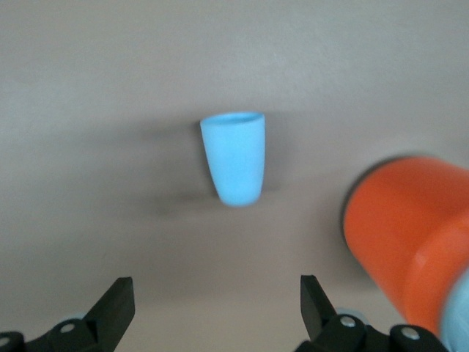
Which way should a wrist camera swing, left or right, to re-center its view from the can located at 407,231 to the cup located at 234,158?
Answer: Left.
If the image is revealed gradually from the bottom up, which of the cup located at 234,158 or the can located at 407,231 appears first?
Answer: The can.
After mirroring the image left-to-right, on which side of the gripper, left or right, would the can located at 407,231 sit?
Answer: Left.
